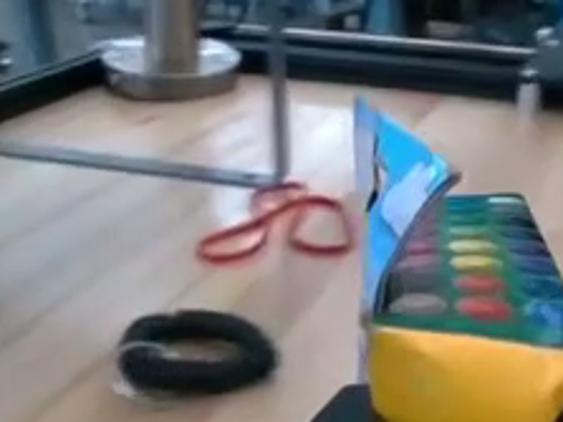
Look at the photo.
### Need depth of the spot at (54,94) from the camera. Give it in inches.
23.6

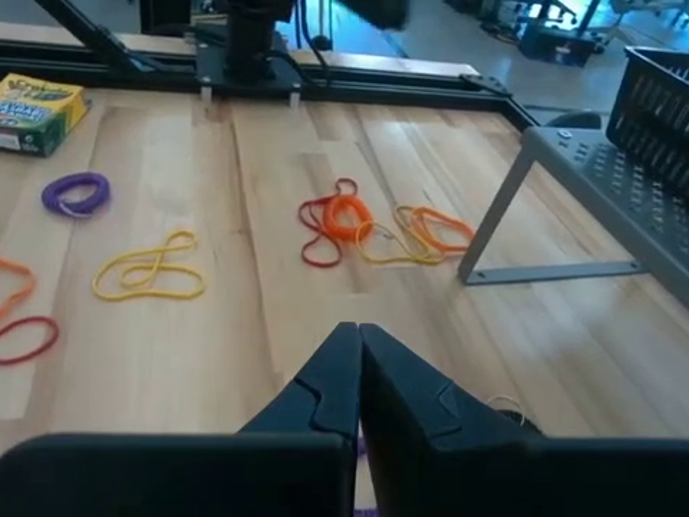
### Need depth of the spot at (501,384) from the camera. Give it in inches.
12.7

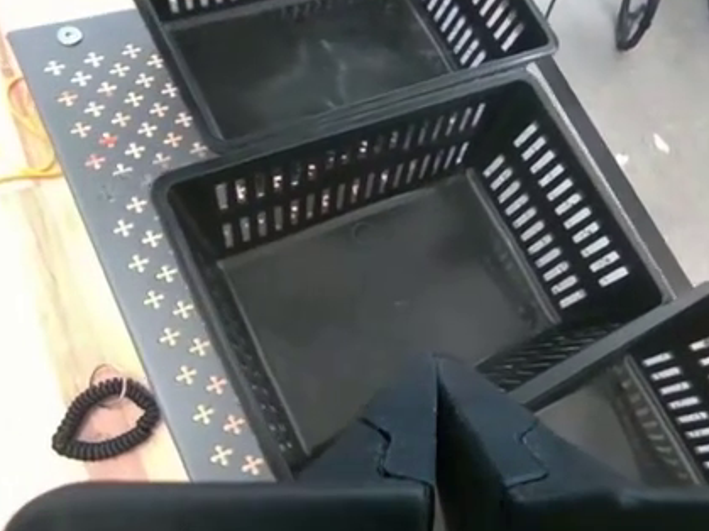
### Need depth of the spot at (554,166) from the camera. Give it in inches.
8.7

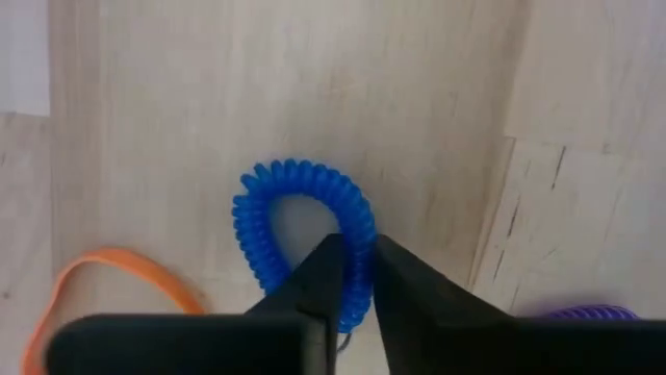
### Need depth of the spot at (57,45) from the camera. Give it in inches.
3.7

